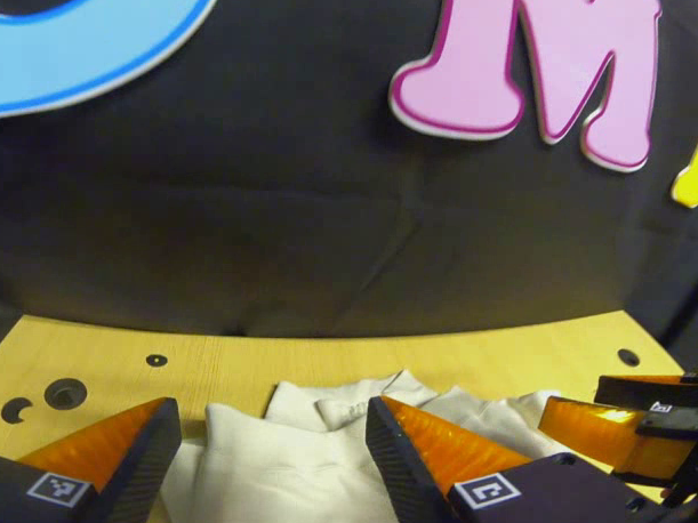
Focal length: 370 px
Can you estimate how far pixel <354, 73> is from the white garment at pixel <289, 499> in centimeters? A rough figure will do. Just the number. 37
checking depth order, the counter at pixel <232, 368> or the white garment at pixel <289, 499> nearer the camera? white garment
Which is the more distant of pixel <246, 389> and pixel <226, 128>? pixel <246, 389>
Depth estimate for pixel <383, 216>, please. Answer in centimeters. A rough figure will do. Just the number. 30
